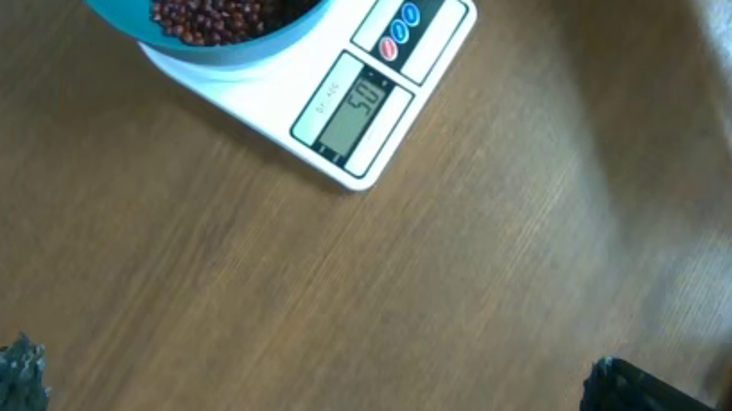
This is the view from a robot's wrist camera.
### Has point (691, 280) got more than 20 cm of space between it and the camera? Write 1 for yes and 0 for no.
1

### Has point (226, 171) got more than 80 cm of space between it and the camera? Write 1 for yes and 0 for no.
0

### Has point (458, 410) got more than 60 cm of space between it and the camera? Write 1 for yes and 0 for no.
0

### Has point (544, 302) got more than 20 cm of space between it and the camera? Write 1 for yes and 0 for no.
1

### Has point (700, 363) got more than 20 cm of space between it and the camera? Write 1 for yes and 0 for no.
1

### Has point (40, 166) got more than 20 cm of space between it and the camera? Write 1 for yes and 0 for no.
1

